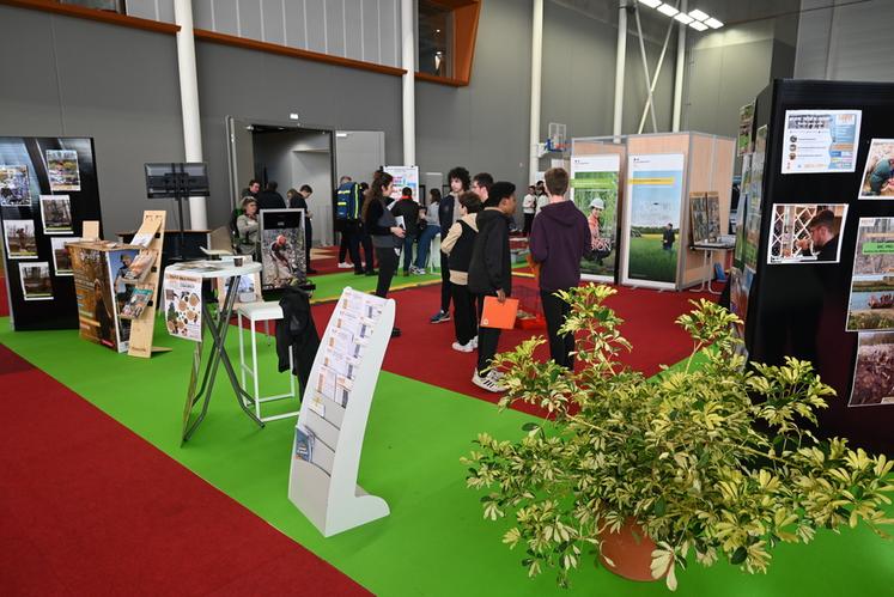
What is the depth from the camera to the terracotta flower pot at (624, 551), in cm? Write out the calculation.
Opposite edges: (627, 521), (627, 579)
Real span parallel to the image plane ≈ 21.6 cm
Span in pixels = 579 - 521 = 58 px
Focal length ≈ 600 px
Distance from the camera = focal length * real span / span in pixels = 600 * 21.6 / 58 = 223.4 cm
